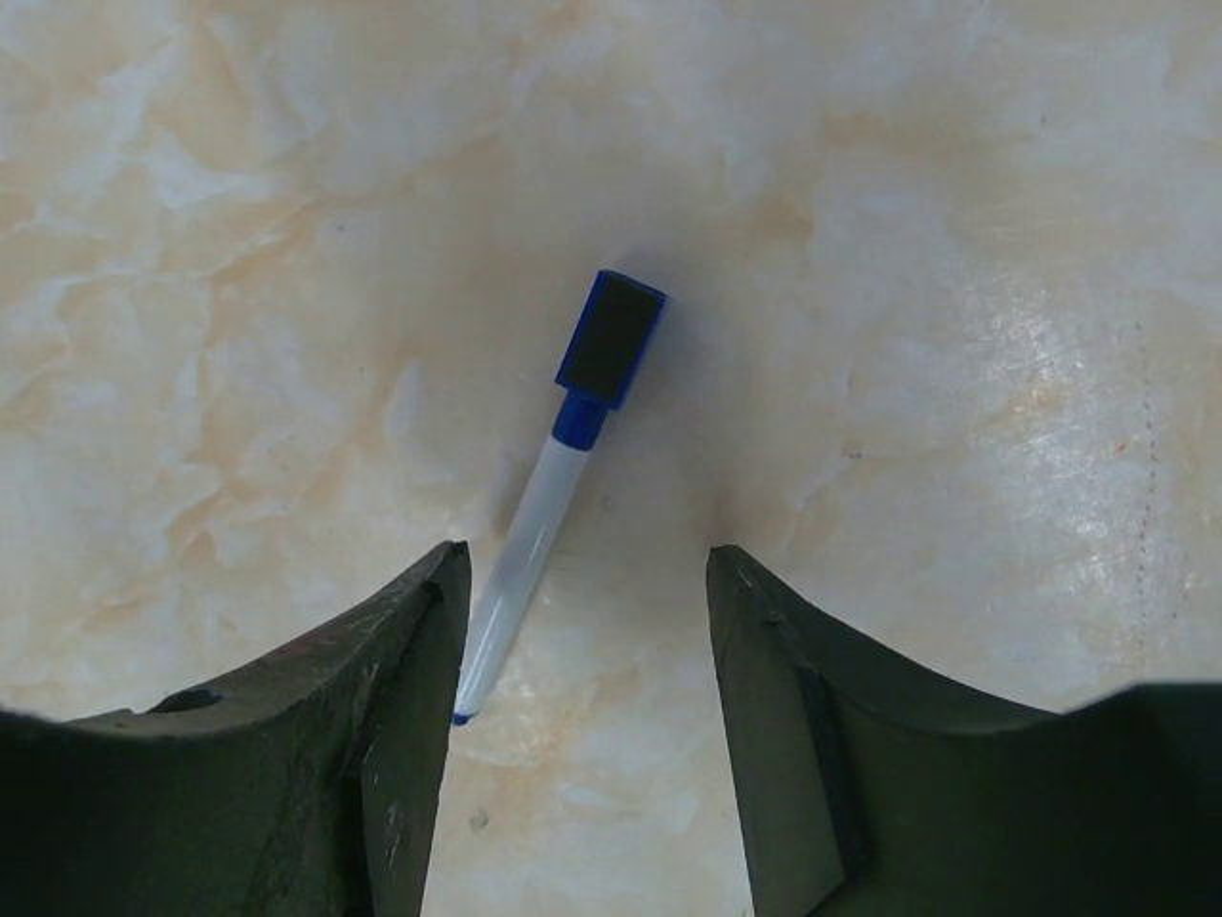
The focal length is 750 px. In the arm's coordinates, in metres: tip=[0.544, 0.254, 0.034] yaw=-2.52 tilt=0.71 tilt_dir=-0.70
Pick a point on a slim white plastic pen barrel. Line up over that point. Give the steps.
Slim white plastic pen barrel: pixel (621, 314)
Spot straight below the gripper: (602, 552)
Gap right in the picture ≈ 0.006 m
Gap up in the picture ≈ 0.048 m
Picture right, in the arm's axes = (cos(yaw), sin(yaw)) = (cos(-2.52), sin(-2.52)) = (-0.813, -0.582)
Picture up, in the arm's axes = (-sin(yaw), cos(yaw)) = (0.582, -0.813)
Move = gap right × picture right + gap up × picture up = 0.006 × (-0.813, -0.582) + 0.048 × (0.582, -0.813) = (0.023, -0.043) m
Goal = tip + move = (0.544, 0.254) + (0.023, -0.043) = (0.567, 0.211) m
Distance to move = √(0.023² + (-0.043)²) = 0.049 m
Already lined up (within 0.02 m)? 0.049 ≥ 0.02, so no
